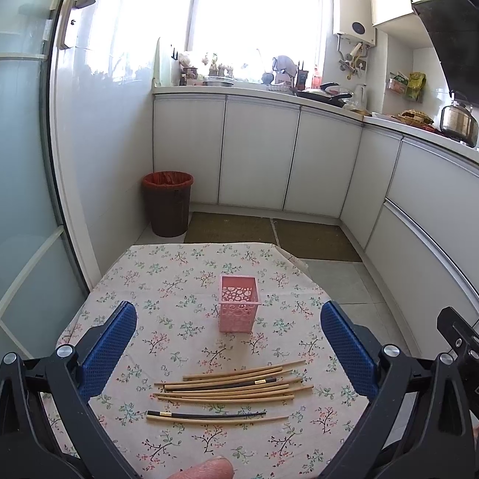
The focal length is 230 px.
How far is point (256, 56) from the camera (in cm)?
135.2
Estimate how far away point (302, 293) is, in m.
0.568
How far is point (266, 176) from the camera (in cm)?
128.3
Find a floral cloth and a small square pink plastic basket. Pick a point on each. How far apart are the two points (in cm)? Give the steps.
Floral cloth: at (171, 283), depth ≈ 56.0 cm
Small square pink plastic basket: at (239, 292), depth ≈ 47.9 cm
Offset in the image plane ≈ 16.9 cm
Depth offset = 56.0 - 47.9 = 8.1 cm
Straight-line distance = √(offset in the image plane² + depth offset²) = √(16.9² + 8.1²) = 18.7 cm
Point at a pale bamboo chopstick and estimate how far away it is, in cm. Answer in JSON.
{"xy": [253, 370], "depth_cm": 38.0}
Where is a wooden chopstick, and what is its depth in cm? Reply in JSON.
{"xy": [280, 398], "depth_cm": 32.8}
